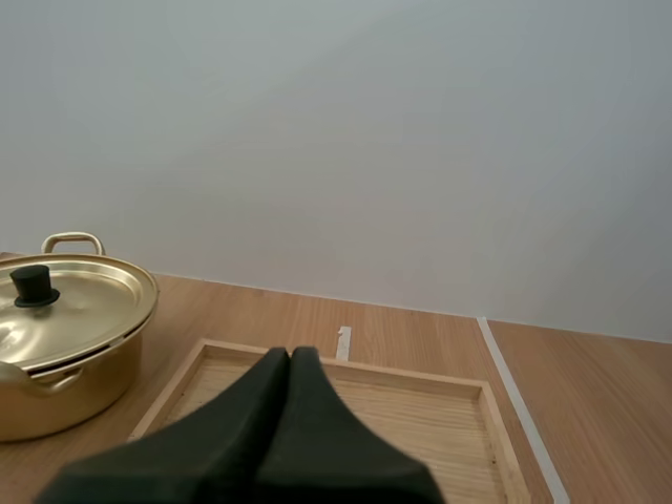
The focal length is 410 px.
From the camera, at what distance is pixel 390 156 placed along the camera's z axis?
43.3 cm

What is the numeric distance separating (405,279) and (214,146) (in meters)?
0.267

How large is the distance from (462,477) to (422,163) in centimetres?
29.5

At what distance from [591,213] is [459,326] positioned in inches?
7.45

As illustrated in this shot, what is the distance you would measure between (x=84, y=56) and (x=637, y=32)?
1.761 ft

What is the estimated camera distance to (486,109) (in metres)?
0.405

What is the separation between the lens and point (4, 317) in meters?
0.281

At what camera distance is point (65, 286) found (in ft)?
1.083

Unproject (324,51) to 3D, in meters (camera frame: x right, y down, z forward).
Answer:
(-0.013, -0.200, 0.397)

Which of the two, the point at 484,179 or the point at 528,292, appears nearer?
the point at 484,179

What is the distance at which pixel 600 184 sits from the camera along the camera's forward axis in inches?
16.70

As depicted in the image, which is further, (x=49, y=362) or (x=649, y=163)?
(x=649, y=163)

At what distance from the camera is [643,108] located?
15.38 inches

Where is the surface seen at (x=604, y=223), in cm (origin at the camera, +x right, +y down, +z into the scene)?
(29.0, -3.6, 44.1)

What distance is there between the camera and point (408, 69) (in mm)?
397

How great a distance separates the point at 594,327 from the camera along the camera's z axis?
0.492 m

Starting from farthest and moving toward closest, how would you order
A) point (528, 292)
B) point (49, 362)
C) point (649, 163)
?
point (528, 292)
point (649, 163)
point (49, 362)
